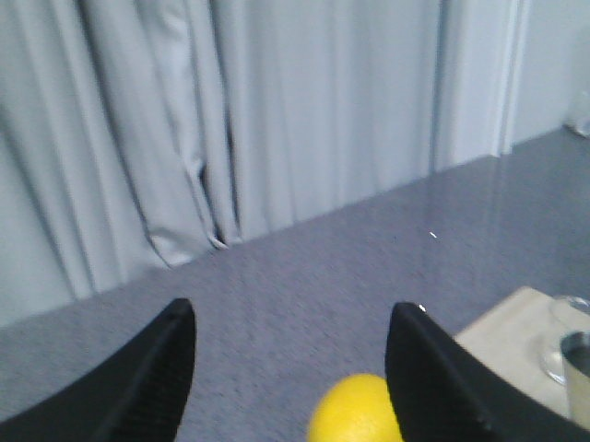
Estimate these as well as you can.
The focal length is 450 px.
<question>Which direction, up or down in its own view, must the hand go to point right at the yellow lemon?</question>
<answer>Down.</answer>
<question>Is the yellow lemon located at the right of the gripper, in this picture? Write 1 for yes and 0 for no.</question>
<answer>1</answer>
<question>Determine if the end effector, advanced 0.1 m along its pointing direction, would still be short of the yellow lemon. Write 1 for yes and 0 for no.</question>
<answer>1</answer>
